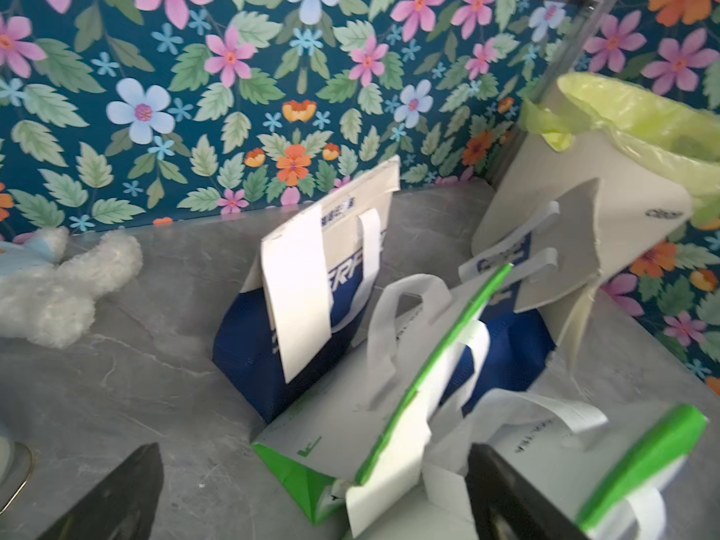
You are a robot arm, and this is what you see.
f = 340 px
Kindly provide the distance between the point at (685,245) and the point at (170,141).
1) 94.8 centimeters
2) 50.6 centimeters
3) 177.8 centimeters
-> 1) 94.8 centimeters
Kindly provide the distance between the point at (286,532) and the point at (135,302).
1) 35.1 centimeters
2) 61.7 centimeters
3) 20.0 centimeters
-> 1) 35.1 centimeters
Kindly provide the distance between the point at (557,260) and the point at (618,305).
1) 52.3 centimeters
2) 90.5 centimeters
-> 1) 52.3 centimeters
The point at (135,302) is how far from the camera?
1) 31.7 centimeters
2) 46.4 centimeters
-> 2) 46.4 centimeters
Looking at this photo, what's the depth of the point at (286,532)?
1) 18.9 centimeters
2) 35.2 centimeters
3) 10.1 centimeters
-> 2) 35.2 centimeters
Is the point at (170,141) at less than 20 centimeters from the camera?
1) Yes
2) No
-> 2) No
